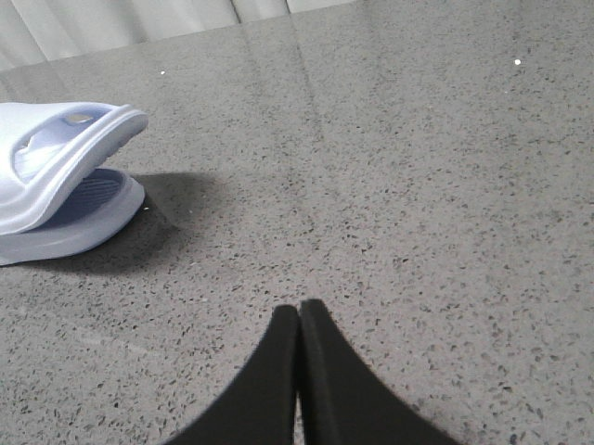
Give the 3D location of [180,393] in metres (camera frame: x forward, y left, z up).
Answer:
(0.208, 0.055, -0.082)

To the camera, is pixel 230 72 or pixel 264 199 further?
pixel 230 72

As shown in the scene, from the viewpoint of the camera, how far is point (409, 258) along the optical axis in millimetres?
228

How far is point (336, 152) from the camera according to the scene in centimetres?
31.9

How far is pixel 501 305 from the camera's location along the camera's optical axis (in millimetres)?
194

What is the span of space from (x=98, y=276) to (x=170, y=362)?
0.098 m

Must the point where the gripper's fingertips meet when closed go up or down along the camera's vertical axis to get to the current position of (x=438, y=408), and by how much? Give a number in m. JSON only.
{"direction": "down", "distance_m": 0.041}

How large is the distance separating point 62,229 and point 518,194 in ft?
0.906

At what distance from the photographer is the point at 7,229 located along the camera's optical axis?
0.250m

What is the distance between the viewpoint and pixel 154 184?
0.358 meters

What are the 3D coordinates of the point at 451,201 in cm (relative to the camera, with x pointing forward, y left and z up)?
(24.9, -8.3, 0.6)

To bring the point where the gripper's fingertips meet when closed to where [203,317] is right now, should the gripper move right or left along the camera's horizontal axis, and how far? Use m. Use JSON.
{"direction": "left", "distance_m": 0.051}

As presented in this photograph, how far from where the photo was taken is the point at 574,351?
17.2cm

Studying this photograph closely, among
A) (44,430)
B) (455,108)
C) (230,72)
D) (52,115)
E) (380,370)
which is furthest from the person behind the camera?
(230,72)

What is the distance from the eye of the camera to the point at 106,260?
0.300 m

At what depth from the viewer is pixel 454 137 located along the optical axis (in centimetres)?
29.1

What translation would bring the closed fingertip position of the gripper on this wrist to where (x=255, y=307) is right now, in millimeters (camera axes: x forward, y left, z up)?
(116, 24, -17)

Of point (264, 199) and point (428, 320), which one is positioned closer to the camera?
point (428, 320)

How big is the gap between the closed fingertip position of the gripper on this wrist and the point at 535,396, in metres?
0.101

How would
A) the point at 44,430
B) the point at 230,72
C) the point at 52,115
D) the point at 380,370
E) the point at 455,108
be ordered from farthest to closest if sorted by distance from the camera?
the point at 230,72 → the point at 455,108 → the point at 52,115 → the point at 44,430 → the point at 380,370

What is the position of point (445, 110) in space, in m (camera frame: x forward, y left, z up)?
(0.317, -0.100, 0.071)

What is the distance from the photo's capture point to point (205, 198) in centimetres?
32.2

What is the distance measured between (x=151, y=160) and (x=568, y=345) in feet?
1.077

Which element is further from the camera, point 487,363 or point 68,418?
point 68,418

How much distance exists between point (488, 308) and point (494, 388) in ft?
0.119

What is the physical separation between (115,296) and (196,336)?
0.072 meters

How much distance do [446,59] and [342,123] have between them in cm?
10.8
